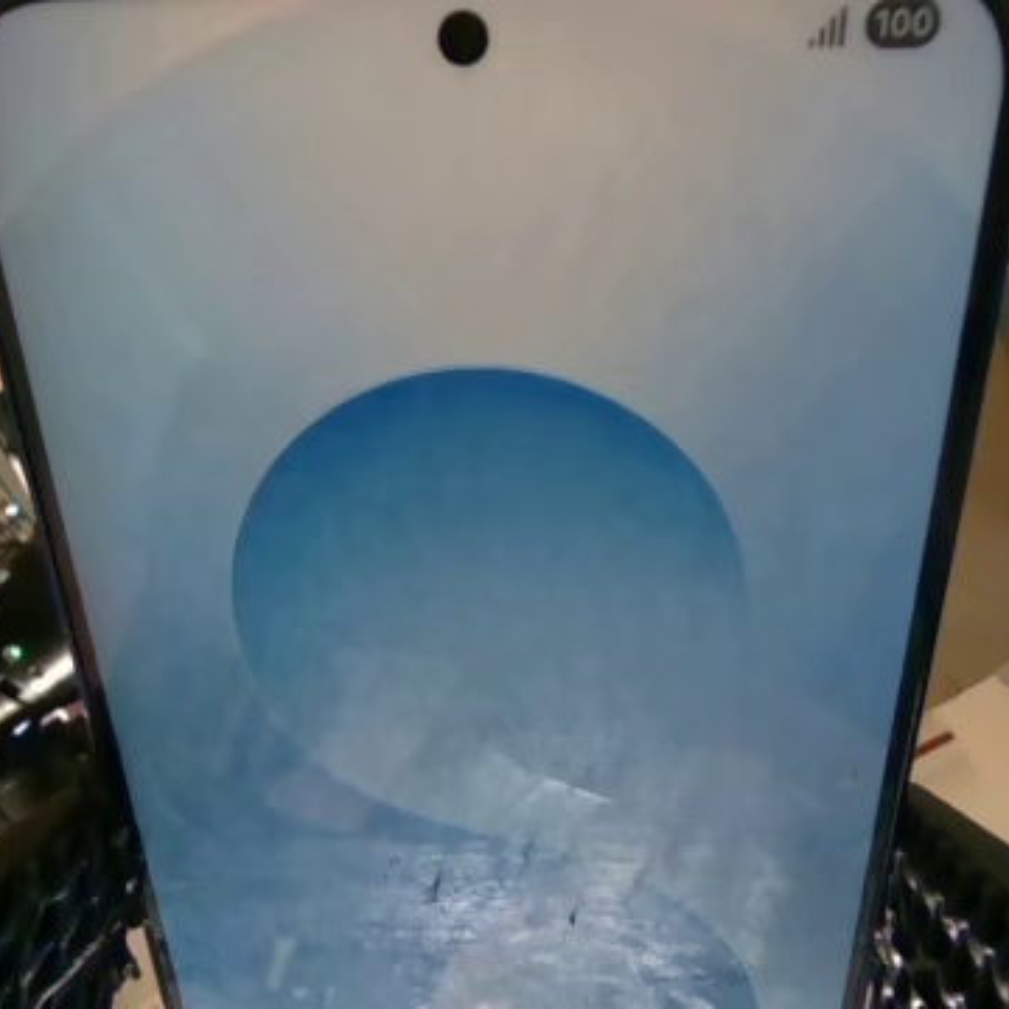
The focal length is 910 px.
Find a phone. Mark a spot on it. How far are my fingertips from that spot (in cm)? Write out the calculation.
Where the fingertips would meet: pixel (497, 827), depth ≈ 9.5 cm
Phone: pixel (494, 284), depth ≈ 7.0 cm
Forward = object depth − fingertip depth = 7.0 − 9.5 = -2.5 cm
Right of the fingertips ≈ 0.0 cm
Down from the fingertips ≈ -5.1 cm
Straight-line distance = √(forward² + right² + down²) = √((-2.5)² + 0.0² + (-5.1)²) = 5.7 cm
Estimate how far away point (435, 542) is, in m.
0.078
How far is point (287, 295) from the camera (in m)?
0.070
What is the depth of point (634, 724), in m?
0.083
